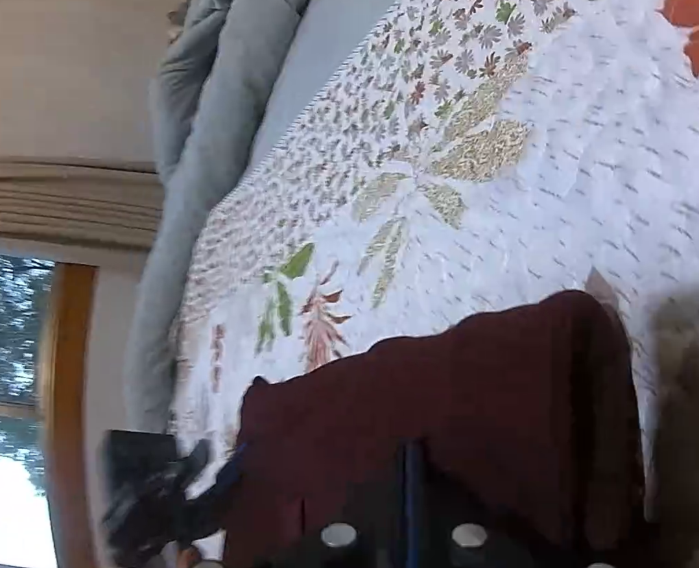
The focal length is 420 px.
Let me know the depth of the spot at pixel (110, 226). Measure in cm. about 136.9 centimetres
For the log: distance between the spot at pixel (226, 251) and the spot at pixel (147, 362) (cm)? about 44.4 centimetres
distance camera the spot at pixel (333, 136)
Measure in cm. about 30.1 centimetres
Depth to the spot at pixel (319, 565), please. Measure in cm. about 6.2 centimetres
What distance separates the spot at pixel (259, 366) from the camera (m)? about 0.378 metres
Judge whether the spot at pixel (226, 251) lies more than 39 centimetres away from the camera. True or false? true
